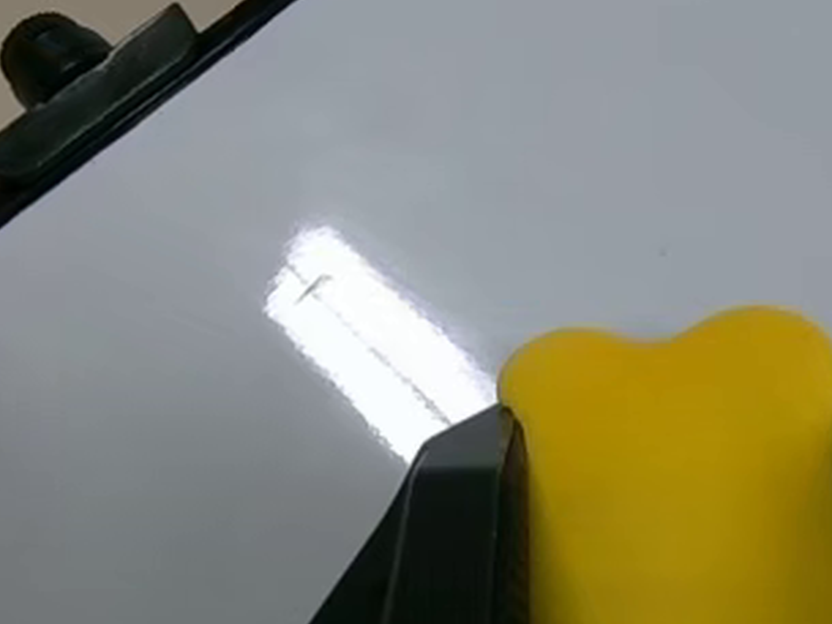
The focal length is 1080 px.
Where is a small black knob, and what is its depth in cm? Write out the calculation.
Location: (47, 50)
Edges: (7, 80), (80, 28)
Size in pixels = √((80 - 7)² + (80 - 28)²) = 90 px
Real size ≈ 1.1 cm
Distance = focal length × real size / size in pixels = 1080 × 1.1 / 90 = 13.2 cm
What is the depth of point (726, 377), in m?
0.10
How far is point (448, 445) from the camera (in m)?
0.09
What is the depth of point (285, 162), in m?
0.13
